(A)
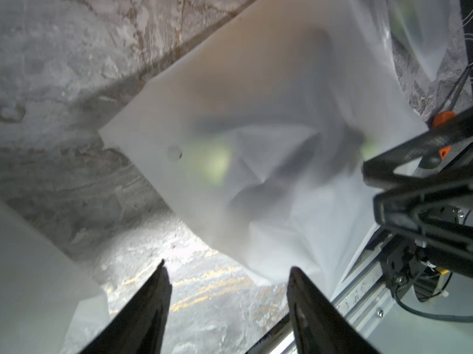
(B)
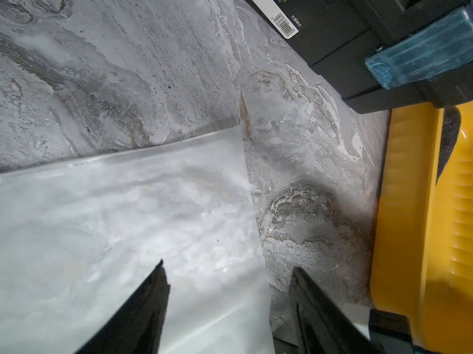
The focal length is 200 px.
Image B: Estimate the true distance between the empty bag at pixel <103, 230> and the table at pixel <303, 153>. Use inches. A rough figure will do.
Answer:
9
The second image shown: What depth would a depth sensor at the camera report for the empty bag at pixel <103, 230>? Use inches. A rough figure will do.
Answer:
7
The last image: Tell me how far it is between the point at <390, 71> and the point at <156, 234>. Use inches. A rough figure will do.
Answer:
11
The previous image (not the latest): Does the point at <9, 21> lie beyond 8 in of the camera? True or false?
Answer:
False.
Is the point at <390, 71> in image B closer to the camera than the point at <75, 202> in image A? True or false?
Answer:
False.
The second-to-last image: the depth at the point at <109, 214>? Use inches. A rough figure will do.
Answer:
6
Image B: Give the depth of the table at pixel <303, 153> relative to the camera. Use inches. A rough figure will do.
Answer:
10
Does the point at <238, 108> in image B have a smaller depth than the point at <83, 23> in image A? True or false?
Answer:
False.
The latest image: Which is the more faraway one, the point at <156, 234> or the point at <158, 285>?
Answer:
point at <156, 234>
